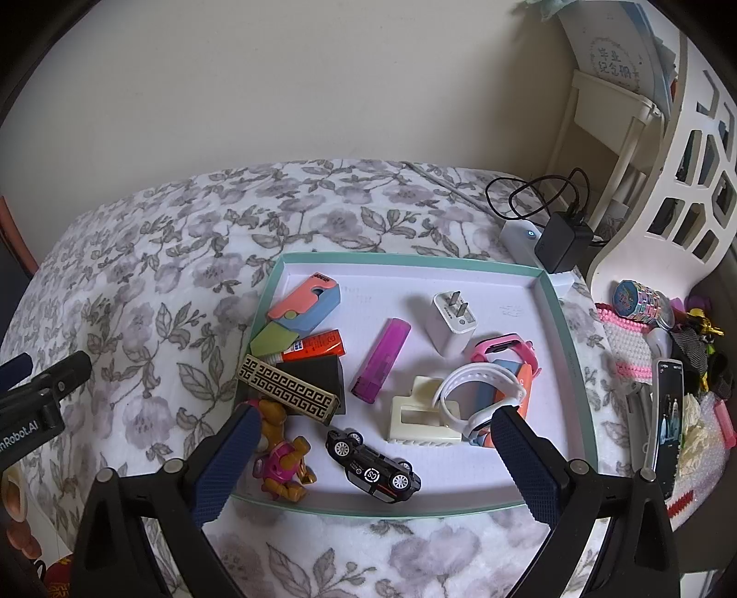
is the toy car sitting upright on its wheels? no, it's tipped over
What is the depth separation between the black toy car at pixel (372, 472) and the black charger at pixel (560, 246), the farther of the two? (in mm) 81
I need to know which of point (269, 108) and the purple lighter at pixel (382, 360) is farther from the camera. point (269, 108)
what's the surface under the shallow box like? white fabric with grey flowers
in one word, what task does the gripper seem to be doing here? sorting
